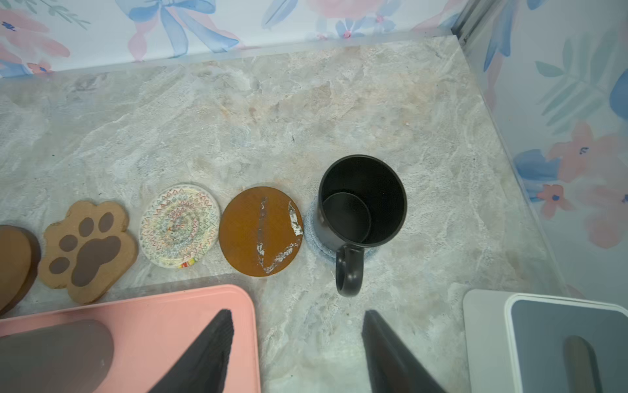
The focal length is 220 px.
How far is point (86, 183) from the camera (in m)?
0.317
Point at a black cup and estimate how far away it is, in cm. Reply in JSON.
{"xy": [363, 203], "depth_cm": 28.9}
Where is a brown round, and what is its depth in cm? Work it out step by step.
Position in the image: (260, 239)
Opposite edges: (219, 231), (302, 231)
Size in the image = 302 - 219 = 83 px
True size: about 10.7 cm
Distance from the camera = focal length * true size / size in the image = 220 * 10.7 / 83 = 28.4 cm
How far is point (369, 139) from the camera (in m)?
0.331
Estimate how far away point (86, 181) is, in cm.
31.9
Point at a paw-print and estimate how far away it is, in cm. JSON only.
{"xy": [90, 247], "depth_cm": 28.5}
